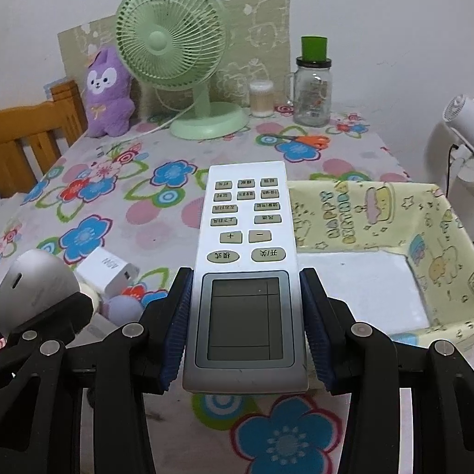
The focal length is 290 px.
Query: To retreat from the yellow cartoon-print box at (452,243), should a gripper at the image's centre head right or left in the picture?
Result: left
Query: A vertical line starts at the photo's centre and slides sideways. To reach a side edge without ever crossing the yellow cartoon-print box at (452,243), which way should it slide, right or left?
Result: left
